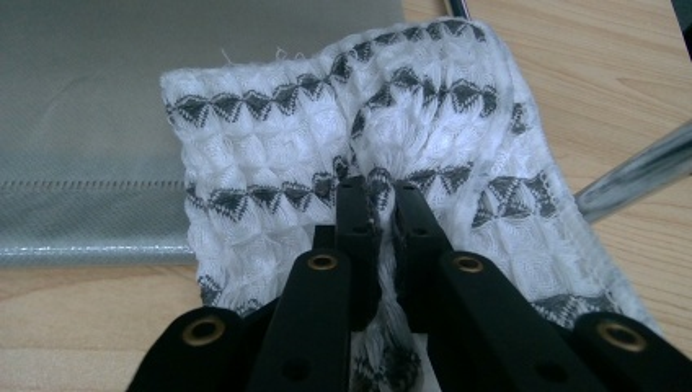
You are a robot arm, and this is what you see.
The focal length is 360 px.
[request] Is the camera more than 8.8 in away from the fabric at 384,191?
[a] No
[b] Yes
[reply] a
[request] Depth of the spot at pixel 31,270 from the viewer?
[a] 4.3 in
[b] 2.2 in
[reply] a
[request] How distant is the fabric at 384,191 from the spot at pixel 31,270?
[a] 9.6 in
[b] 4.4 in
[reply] b
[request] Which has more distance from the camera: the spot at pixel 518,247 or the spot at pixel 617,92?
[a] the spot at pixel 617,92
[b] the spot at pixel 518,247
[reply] a
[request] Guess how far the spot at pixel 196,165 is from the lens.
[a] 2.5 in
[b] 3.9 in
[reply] b
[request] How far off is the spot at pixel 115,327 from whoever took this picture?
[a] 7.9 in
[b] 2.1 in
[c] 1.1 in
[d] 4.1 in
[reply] d
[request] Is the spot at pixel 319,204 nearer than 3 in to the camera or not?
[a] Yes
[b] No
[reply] b
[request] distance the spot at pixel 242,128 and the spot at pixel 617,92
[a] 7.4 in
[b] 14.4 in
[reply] a
